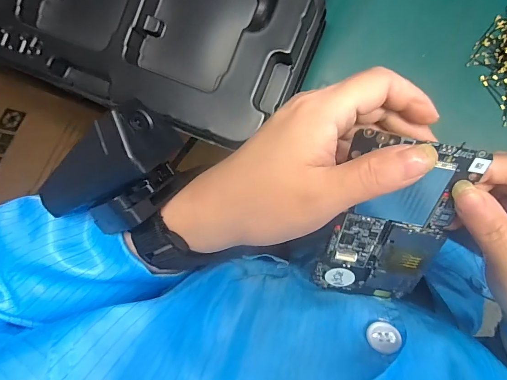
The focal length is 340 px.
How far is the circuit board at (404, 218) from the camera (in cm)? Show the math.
Opposite edges: (434, 143), (390, 298)
True size ≈ 9.4 cm
Size in pixels = √((434 − 390)² + (298 − 143)²) = 161 px
Depth = focal length × true size / size in pixels = 340 × 9.4 / 161 = 19.9 cm
